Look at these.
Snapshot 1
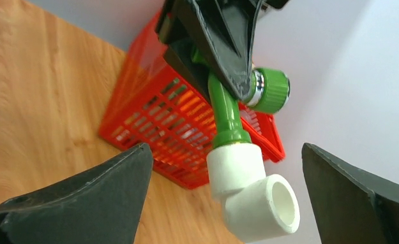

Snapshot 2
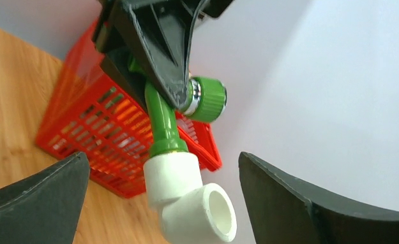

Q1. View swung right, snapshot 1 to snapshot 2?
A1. yes

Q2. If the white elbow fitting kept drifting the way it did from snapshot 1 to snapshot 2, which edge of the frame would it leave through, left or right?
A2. left

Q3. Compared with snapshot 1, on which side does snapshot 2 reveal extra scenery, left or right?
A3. right

